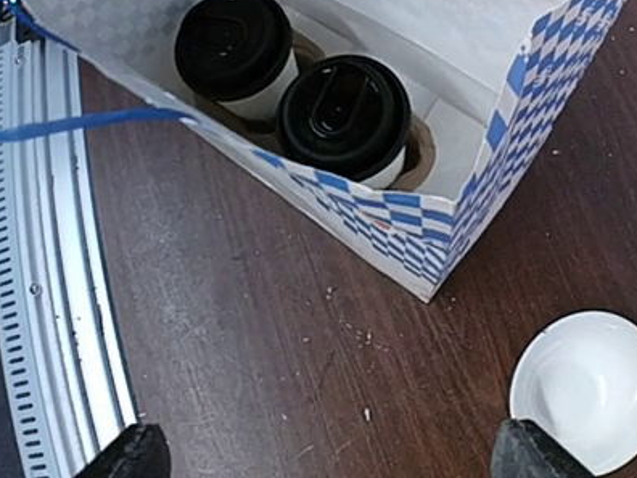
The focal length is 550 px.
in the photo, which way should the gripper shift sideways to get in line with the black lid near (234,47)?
left

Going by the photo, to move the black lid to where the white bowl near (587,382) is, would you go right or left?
right

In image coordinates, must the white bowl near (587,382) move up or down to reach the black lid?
up

